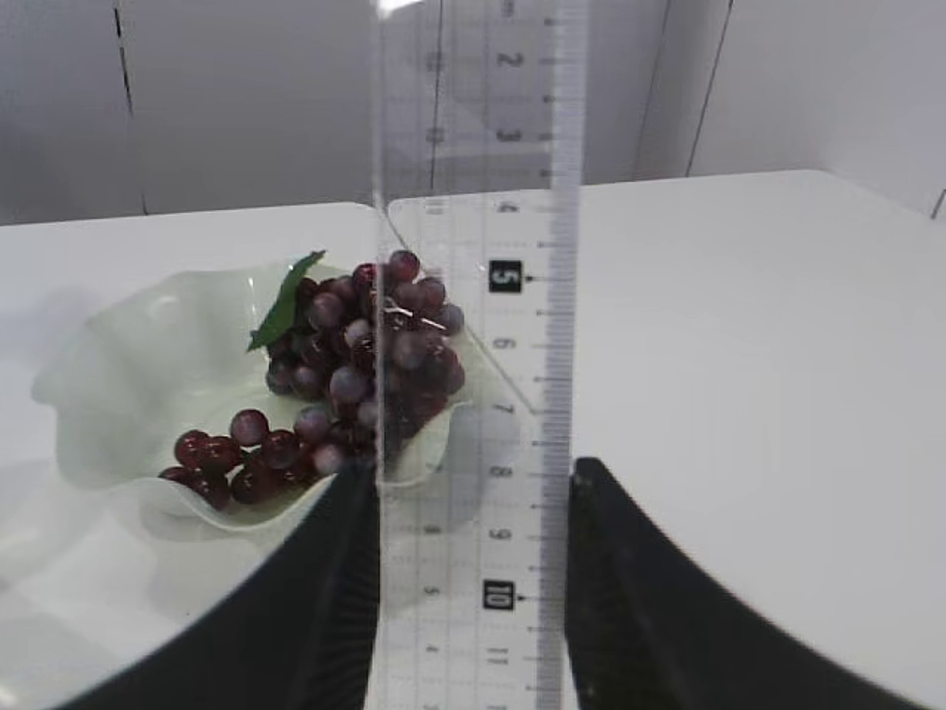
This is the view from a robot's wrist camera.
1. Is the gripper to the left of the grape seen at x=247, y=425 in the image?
No
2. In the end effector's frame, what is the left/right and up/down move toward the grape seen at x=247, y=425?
Left 10.5 centimeters, down 11.9 centimeters
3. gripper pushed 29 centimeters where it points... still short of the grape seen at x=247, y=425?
No
